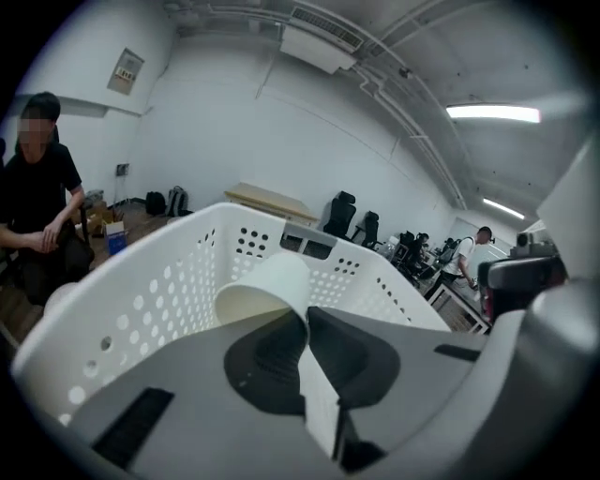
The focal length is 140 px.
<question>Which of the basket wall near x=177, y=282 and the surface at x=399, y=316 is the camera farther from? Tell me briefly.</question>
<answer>The surface at x=399, y=316 is more distant.</answer>
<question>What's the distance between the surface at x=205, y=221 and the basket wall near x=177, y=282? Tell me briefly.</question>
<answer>Approximately 0.07 metres.</answer>
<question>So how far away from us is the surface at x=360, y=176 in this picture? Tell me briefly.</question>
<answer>It's 2.47 metres away.</answer>
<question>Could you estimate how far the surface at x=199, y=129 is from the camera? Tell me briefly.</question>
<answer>Approximately 1.52 metres.</answer>
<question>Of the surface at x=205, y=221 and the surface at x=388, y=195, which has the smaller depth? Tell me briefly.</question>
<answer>Going with the surface at x=205, y=221.</answer>
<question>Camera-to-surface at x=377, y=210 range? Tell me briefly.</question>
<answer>That's 2.87 metres.</answer>
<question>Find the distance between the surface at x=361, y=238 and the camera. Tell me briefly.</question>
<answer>About 3.00 metres.</answer>
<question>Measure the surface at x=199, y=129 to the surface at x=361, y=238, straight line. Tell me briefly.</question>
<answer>Roughly 3.59 metres.</answer>
